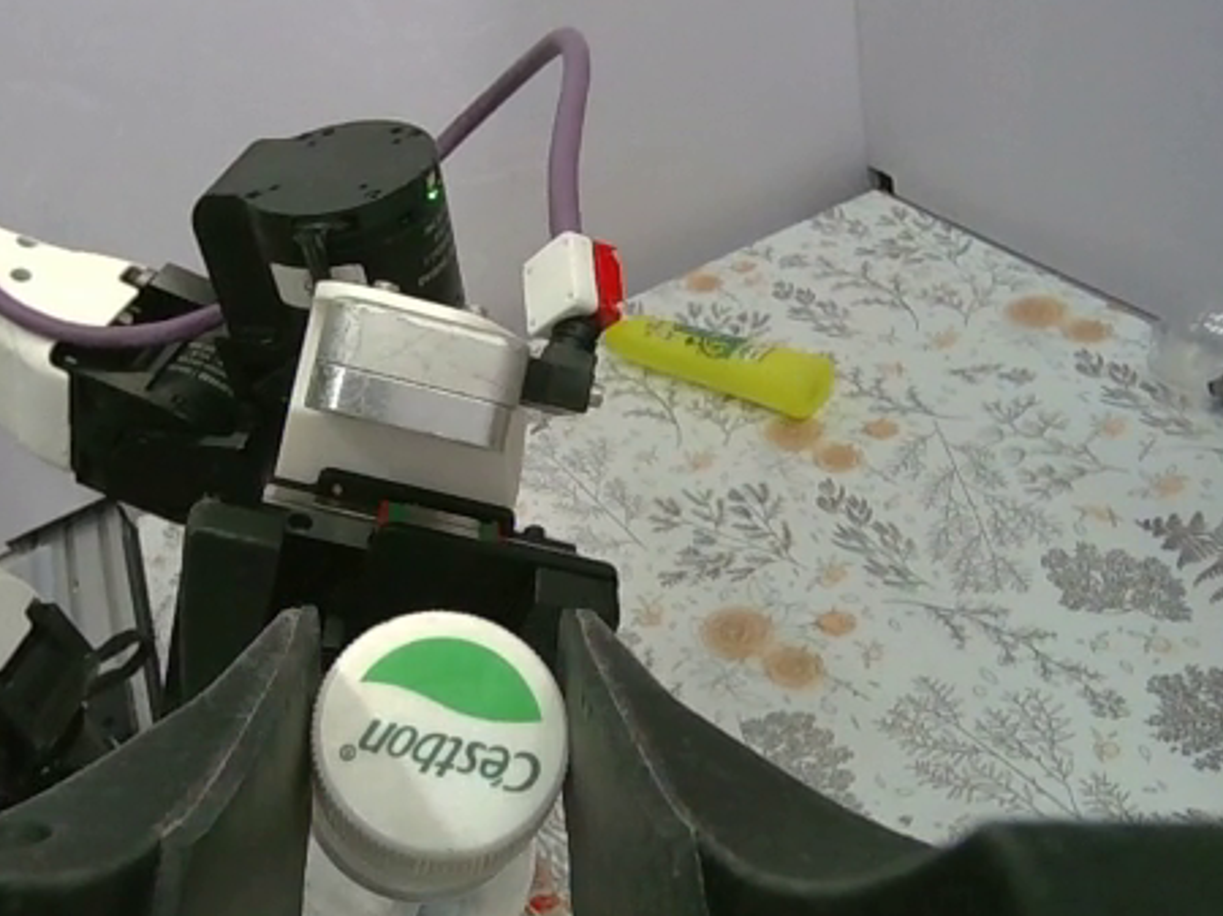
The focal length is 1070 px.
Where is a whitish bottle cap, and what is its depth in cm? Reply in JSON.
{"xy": [438, 743], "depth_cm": 12.5}
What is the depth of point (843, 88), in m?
0.933
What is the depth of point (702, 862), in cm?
6.4
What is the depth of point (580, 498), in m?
0.742
